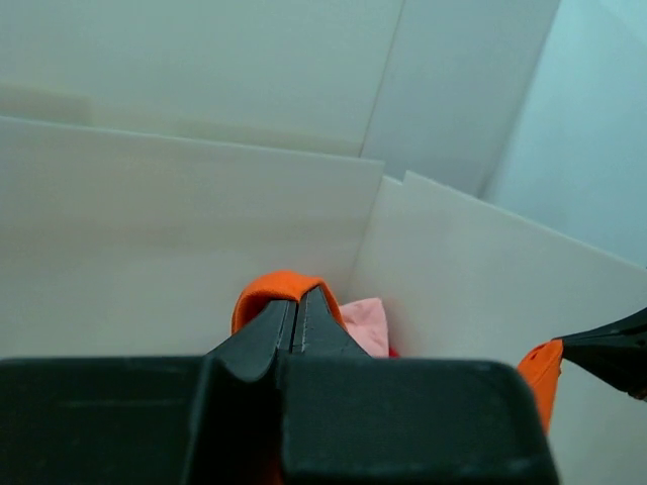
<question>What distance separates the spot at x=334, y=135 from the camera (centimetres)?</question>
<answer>That's 98.6 cm.</answer>
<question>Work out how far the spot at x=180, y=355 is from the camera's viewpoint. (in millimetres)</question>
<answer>979 mm.</answer>
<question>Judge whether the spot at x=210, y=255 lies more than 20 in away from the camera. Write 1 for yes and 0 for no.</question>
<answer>1</answer>
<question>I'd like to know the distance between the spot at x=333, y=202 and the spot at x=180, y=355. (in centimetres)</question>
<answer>They're about 54.7 cm apart.</answer>
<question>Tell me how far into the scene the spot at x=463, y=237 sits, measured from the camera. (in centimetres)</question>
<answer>The spot at x=463, y=237 sits about 92.6 cm away.</answer>
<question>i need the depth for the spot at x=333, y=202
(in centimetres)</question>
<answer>Approximately 105.2 cm.</answer>
